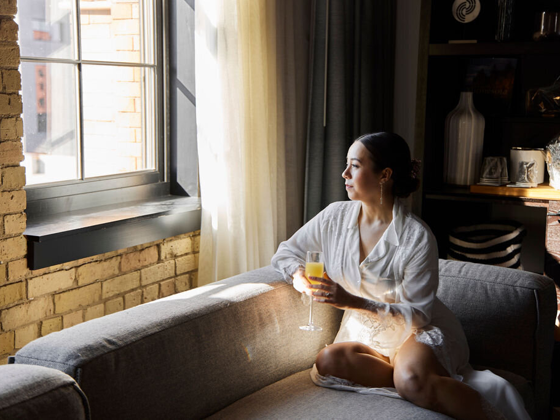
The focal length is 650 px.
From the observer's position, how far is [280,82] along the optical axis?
3002mm

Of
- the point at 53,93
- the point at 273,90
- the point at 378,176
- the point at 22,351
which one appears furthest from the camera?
the point at 273,90

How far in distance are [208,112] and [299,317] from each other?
102 cm

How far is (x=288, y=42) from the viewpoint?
303 centimetres

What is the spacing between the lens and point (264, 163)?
2.87 m

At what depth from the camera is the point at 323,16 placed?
3.10m

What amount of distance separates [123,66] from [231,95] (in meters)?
0.46

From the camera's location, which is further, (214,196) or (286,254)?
(214,196)

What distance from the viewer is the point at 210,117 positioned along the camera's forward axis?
270 cm

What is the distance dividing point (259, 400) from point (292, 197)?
59.2 inches

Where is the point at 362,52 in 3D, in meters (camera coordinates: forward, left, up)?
(3.25, -0.41, 0.78)

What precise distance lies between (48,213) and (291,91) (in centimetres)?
126

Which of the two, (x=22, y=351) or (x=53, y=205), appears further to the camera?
(x=53, y=205)

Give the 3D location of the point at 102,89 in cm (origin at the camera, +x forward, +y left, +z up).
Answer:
(262, 71, 48)

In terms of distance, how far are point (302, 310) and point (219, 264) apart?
0.74m

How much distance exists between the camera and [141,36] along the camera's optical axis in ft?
9.17

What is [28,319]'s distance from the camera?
2147 millimetres

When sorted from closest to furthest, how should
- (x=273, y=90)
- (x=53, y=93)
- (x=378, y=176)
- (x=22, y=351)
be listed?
1. (x=22, y=351)
2. (x=378, y=176)
3. (x=53, y=93)
4. (x=273, y=90)

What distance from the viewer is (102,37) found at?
259 cm

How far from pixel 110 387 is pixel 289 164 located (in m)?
1.82

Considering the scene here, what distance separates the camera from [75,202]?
252 cm

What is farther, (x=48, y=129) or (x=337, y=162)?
(x=337, y=162)

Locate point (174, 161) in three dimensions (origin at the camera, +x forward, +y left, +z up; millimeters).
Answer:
(2958, 476, 220)
